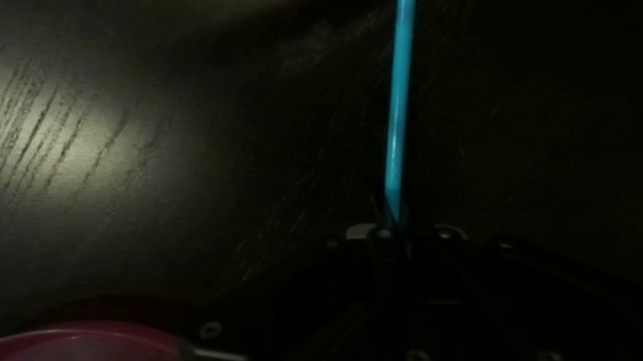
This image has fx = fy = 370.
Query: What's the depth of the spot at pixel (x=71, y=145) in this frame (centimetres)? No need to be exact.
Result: 16 cm.
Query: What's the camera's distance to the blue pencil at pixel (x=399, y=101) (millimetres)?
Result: 152 mm.
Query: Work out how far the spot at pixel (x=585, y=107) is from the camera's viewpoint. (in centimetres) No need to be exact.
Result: 17 cm.
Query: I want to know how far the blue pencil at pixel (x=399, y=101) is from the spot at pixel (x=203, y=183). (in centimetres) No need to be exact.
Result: 9 cm.
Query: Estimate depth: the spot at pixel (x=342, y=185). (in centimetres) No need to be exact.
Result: 17 cm.
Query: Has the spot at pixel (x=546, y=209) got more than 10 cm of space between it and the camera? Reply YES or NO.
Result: YES.
